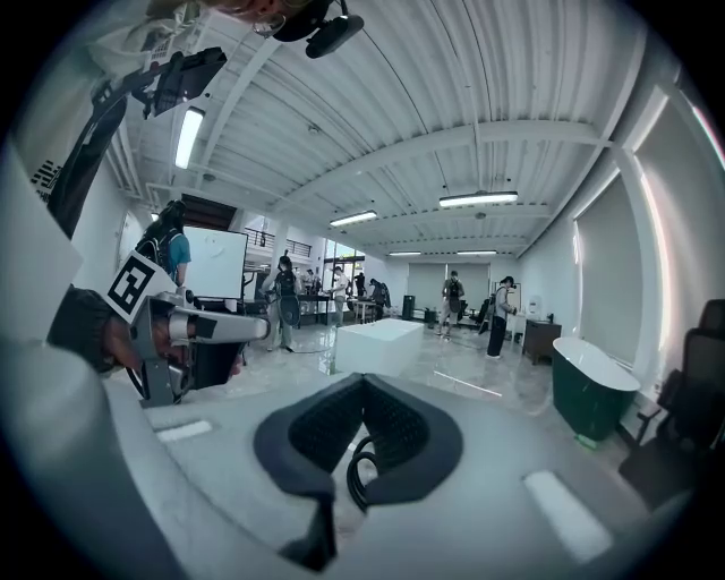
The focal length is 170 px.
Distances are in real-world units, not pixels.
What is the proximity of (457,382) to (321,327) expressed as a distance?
11.328ft

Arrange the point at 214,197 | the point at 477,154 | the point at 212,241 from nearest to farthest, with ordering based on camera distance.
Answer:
the point at 477,154
the point at 212,241
the point at 214,197

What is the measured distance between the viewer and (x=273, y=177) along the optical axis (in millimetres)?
2504

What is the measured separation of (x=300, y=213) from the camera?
3.915m

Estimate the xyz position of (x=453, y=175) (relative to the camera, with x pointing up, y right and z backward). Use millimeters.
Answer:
(1745, 1379, -2155)

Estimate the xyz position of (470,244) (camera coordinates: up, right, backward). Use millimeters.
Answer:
(1335, 3209, -4549)

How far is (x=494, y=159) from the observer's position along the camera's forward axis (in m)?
1.597

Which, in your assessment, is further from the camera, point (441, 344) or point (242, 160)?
point (441, 344)

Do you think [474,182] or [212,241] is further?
[474,182]

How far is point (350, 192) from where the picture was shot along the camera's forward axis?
3.009 metres

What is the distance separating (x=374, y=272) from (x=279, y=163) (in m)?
3.902

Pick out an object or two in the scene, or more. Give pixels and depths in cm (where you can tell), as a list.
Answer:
- dark green tub (589,391)
- glossy floor (493,384): 174.9 cm
- white block (383,344): 179.0 cm

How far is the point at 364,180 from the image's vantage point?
2642 mm

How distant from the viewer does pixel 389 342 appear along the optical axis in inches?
71.27

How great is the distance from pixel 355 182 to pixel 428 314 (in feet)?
13.818

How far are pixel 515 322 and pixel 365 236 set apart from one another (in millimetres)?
5078

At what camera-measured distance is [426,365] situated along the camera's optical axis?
97.40 inches

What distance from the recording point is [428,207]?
3.283 meters
